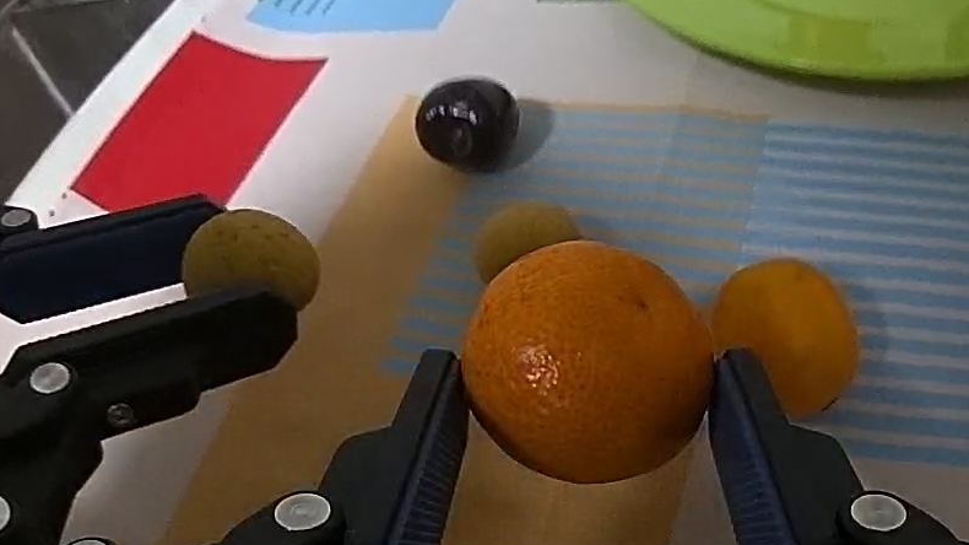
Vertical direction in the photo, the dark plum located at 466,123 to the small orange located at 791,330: down.
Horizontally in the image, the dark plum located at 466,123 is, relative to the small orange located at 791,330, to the left.
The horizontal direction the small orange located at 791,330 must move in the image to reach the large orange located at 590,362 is left.
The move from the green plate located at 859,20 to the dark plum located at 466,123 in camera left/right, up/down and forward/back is 12.4 cm left, 3.5 cm down and 1.6 cm back.
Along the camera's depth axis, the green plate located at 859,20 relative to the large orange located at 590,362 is farther.
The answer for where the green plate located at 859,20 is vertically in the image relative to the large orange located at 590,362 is up.
